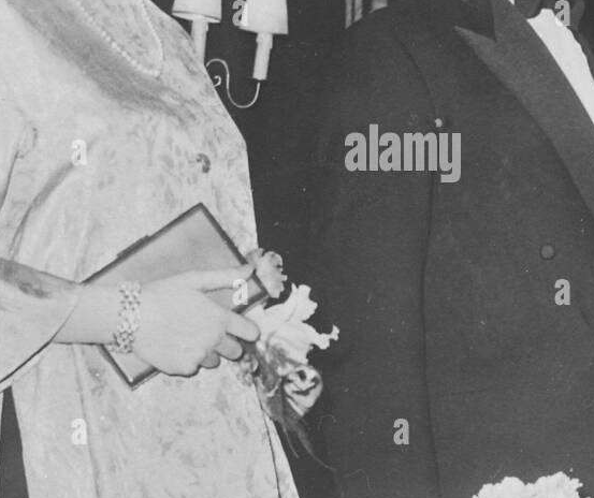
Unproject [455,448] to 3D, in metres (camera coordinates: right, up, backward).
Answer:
(0.32, -0.40, -3.29)

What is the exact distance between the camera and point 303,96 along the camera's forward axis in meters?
3.36

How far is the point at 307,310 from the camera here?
330 cm

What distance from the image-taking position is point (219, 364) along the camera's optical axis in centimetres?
327

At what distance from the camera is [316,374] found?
3.31 metres

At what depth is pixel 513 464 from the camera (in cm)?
329

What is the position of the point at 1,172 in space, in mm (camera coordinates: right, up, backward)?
(-571, 149, -3213)

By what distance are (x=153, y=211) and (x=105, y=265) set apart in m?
0.14

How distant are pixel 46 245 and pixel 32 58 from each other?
0.37m

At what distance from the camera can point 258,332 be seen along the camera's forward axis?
3.29 m

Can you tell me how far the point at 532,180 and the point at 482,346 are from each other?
35cm

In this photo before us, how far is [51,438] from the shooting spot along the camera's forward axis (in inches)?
127

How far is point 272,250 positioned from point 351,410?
360mm

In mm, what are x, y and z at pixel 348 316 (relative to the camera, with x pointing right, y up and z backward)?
(104, -135, -3300)

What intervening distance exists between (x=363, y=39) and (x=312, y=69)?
0.12 m

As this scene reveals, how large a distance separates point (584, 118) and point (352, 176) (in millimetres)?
495

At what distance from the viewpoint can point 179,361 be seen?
3.25 metres

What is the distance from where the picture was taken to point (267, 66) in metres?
3.35
